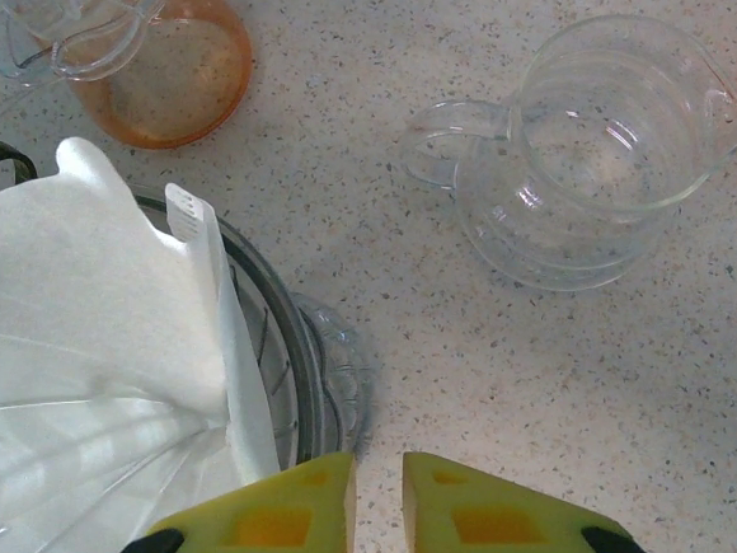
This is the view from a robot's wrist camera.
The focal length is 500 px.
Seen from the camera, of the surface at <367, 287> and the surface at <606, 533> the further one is the surface at <367, 287>.
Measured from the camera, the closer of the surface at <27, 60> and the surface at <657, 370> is the surface at <27, 60>.
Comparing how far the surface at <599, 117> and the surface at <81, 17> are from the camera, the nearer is the surface at <81, 17>.
